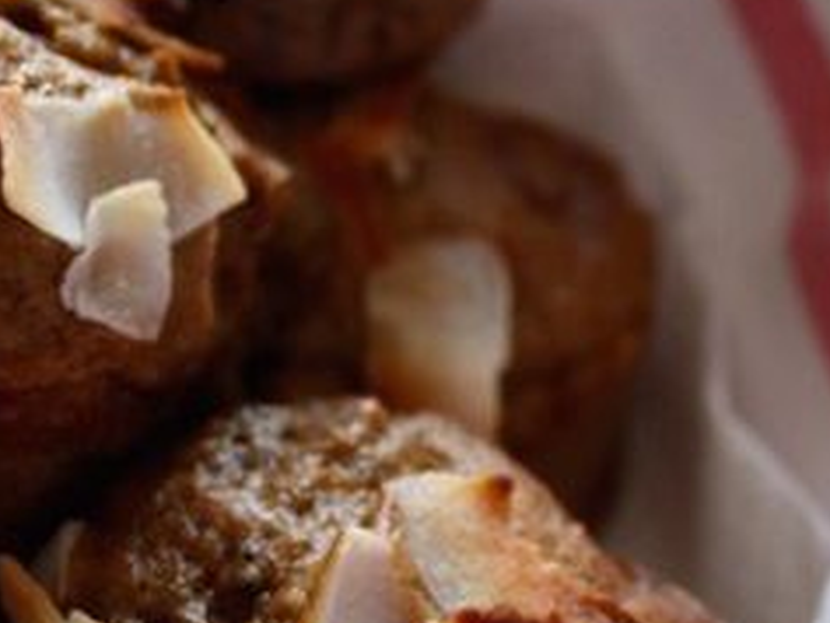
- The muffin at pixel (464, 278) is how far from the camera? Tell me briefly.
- The muffin at pixel (464, 278) has a depth from the camera of 39.1 centimeters.
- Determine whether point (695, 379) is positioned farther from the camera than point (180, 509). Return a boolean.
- True
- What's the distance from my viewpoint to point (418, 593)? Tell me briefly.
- Relative to the camera, point (418, 593) sits at a depth of 32.6 centimeters.
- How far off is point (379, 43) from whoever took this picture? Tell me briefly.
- The depth of point (379, 43) is 39.7 centimeters.
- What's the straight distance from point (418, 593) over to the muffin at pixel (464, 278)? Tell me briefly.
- distance from point (418, 593) to the muffin at pixel (464, 278) is roughly 7.1 centimeters
